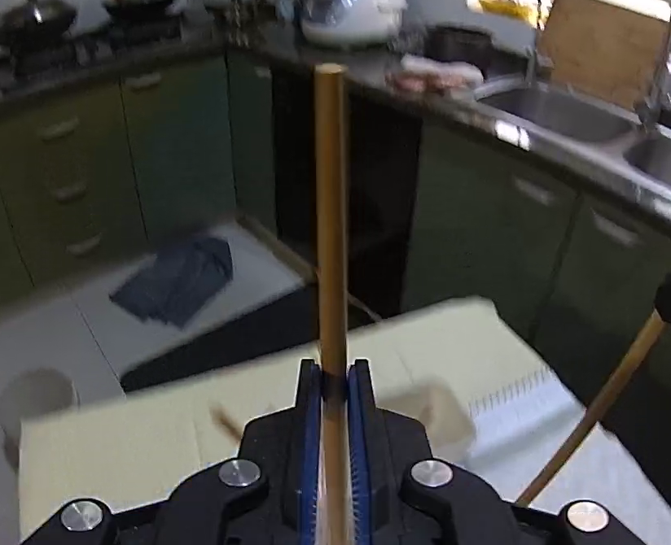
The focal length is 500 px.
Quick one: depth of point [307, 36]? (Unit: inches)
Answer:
Its depth is about 56.6in.
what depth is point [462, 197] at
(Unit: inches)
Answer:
42.8in.
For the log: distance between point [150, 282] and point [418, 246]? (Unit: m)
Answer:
My estimate is 1.031m.
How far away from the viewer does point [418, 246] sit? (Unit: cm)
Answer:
About 127.3cm.
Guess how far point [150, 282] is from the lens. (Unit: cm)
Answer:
177.0cm, roughly.
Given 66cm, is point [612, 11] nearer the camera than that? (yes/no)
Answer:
No.
